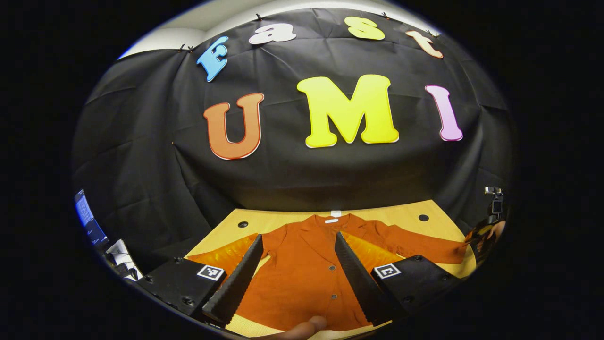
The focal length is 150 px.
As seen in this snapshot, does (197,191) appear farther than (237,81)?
Yes

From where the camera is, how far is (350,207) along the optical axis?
0.619 m

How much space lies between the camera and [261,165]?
1.927 ft

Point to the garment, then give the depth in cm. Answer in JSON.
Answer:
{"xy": [302, 278], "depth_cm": 32.2}

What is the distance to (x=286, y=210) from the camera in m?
0.695

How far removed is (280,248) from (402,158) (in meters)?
0.568

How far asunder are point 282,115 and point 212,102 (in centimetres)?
37.7

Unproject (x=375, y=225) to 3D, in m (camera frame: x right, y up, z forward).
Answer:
(0.282, -0.220, 0.487)

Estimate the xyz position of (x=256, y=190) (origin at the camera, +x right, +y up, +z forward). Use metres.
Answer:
(-0.197, -0.085, 0.652)

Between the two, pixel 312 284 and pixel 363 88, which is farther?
pixel 363 88

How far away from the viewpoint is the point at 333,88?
1.409 feet

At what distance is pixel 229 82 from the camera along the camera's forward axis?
1.658 ft

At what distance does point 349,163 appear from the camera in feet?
1.669

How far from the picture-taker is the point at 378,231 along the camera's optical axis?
1.481ft

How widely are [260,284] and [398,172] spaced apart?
0.633 m

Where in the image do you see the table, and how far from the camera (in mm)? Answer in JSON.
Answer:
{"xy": [400, 215], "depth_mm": 508}

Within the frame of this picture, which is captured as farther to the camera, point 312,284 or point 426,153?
point 426,153

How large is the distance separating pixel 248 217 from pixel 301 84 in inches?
27.58

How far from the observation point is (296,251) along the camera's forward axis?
0.444 metres
